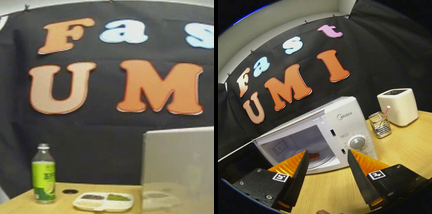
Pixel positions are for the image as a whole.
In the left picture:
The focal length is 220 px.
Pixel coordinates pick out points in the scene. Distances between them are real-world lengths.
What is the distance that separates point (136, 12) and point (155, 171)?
944 mm

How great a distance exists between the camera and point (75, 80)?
3.131 ft

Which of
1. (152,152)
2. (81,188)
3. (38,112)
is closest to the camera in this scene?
(152,152)

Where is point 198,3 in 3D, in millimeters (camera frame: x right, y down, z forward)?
(467, -689, 1004)

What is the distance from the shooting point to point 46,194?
0.545 m

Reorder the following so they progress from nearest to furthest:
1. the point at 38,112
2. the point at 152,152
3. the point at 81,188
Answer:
the point at 152,152 → the point at 81,188 → the point at 38,112

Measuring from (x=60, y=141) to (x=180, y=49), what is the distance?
2.343ft

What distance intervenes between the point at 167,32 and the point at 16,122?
0.850 metres

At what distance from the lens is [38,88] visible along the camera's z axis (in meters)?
0.971

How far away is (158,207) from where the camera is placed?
31.7 centimetres

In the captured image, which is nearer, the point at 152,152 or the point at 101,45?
the point at 152,152

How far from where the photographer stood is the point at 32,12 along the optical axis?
3.496 feet

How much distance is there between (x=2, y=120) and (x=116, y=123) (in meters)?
0.558

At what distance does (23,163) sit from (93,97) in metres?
0.494

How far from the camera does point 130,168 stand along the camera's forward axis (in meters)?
0.842

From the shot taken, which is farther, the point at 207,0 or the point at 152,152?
the point at 207,0

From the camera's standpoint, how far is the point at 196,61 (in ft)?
2.956

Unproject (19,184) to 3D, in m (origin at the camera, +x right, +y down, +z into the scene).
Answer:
(-0.452, 0.414, 0.956)

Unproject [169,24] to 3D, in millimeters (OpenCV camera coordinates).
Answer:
(286, -477, 968)

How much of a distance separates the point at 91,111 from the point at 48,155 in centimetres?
37.5

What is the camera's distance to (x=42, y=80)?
975 millimetres

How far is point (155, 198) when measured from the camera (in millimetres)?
332
